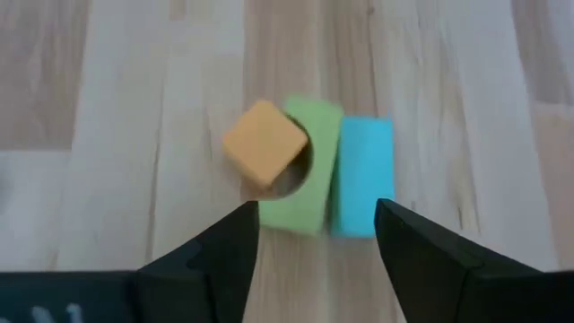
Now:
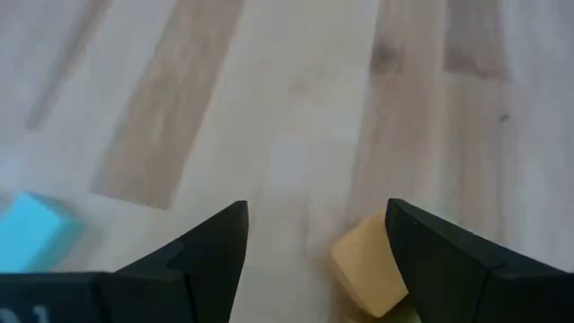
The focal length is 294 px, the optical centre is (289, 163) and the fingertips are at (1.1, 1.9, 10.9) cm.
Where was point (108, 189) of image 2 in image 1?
[3, 144]
